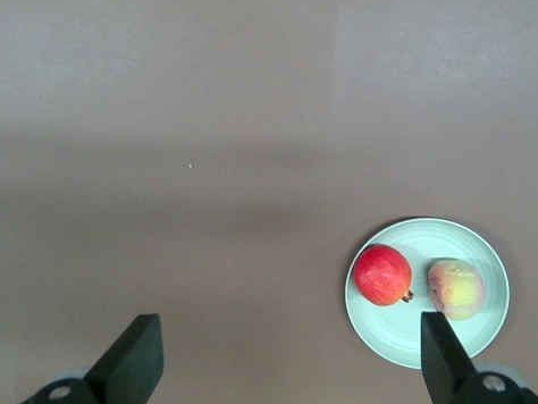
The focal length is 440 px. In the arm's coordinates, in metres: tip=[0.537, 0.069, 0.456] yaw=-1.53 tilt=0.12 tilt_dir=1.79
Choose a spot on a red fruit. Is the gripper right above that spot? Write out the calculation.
Red fruit: at (381, 271)
Where the gripper would land: (349, 157)
Gap right in the picture ≈ 0.043 m
Gap up in the picture ≈ -0.140 m
Picture right, in the arm's axes = (cos(yaw), sin(yaw)) = (cos(-1.53), sin(-1.53)) = (0.041, -0.999)
Picture up, in the arm's axes = (-sin(yaw), cos(yaw)) = (0.999, 0.041)
Move = gap right × picture right + gap up × picture up = 0.043 × (0.041, -0.999) + (-0.140) × (0.999, 0.041) = (-0.138, -0.049) m
New position = tip + move = (0.537, 0.069) + (-0.138, -0.049) = (0.399, 0.020) m
Distance to move = √((-0.138)² + (-0.049)²) = 0.146 m
Lined up (within 0.02 m)? 0.146 ≥ 0.02, so no
